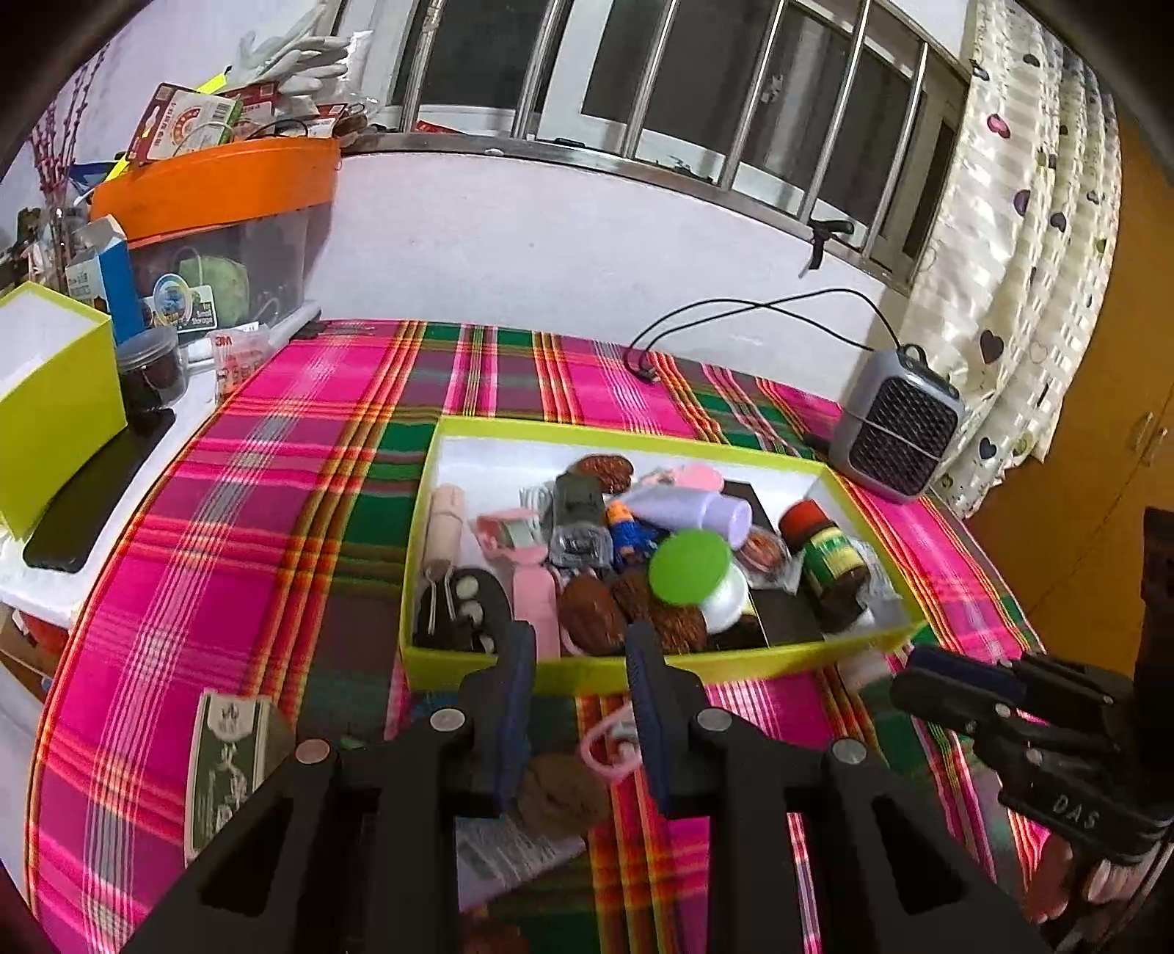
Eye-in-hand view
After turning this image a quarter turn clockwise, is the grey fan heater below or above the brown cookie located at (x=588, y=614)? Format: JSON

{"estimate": "below"}

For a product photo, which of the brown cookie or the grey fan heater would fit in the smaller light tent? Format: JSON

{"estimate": "the brown cookie"}

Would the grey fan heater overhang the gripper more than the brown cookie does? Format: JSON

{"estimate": "yes"}

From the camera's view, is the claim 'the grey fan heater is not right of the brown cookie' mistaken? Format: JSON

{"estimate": "yes"}

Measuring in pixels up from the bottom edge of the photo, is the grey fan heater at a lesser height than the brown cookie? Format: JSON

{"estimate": "no"}

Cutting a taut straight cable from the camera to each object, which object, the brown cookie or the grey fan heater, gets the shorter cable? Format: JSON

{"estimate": "the brown cookie"}

